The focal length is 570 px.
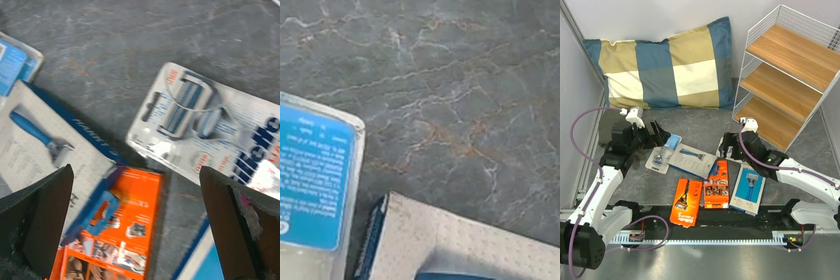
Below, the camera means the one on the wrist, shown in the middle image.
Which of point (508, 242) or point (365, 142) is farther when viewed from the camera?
point (365, 142)

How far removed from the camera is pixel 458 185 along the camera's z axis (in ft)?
1.15

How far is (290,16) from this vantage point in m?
0.33

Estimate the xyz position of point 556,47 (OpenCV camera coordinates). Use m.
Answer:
(0.098, -0.066, 0.420)

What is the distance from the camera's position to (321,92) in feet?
1.07

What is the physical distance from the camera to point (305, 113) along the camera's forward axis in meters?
0.30

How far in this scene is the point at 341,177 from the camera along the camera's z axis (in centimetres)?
29.7

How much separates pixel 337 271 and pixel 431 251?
5.2cm

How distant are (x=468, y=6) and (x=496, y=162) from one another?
0.11m

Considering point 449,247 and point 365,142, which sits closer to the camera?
point 449,247

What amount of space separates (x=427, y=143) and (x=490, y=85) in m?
0.07

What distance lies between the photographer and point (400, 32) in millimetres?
361

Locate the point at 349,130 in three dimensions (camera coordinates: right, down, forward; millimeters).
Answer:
(-38, -4, 309)

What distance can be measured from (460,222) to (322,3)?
0.491ft

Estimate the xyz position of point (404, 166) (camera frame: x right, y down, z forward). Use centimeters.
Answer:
(-0.9, 1.6, 33.8)

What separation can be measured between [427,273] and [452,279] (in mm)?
14

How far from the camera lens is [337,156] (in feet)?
0.98

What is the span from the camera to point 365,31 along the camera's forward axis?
35.0 centimetres

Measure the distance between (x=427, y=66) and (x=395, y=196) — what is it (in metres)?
0.10

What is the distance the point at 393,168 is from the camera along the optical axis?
33.4 centimetres
